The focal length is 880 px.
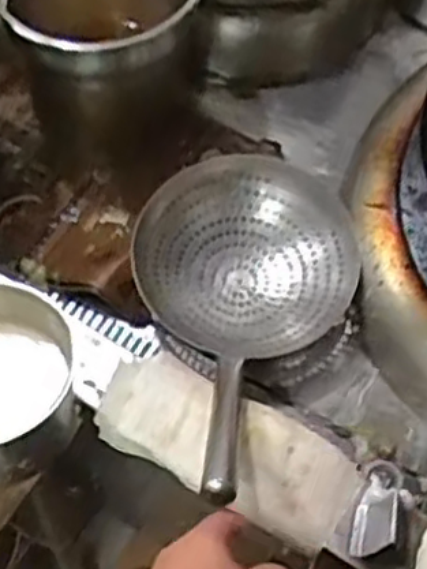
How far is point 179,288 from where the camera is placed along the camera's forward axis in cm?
92.3

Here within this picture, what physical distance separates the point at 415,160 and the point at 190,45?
0.881 feet

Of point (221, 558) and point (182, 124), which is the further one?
point (182, 124)

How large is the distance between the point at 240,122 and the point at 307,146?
8.7cm

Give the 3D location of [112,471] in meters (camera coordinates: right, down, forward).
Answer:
(-0.123, 0.228, 1.053)

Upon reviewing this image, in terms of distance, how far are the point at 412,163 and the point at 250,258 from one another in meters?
0.188

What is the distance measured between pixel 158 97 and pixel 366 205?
24.7 cm

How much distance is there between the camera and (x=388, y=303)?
2.880 feet

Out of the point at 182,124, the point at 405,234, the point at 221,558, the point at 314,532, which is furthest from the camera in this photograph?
the point at 182,124

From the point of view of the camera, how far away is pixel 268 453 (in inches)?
31.15

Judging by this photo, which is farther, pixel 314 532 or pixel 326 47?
pixel 326 47

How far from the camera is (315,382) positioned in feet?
2.932

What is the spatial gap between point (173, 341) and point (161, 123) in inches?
9.92

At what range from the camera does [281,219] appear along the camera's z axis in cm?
94.5

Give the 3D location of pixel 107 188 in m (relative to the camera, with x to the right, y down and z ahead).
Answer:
(-0.119, -0.102, 0.997)

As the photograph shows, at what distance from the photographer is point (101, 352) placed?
85.7 centimetres

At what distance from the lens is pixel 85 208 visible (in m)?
0.976

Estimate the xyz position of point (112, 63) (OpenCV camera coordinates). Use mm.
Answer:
(-99, -208, 889)

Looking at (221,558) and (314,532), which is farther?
(314,532)

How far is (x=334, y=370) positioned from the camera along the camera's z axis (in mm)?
899

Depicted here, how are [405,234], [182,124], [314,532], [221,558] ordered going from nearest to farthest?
[221,558] → [314,532] → [405,234] → [182,124]

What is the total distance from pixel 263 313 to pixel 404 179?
0.187 meters

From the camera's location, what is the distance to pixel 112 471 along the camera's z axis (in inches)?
41.47
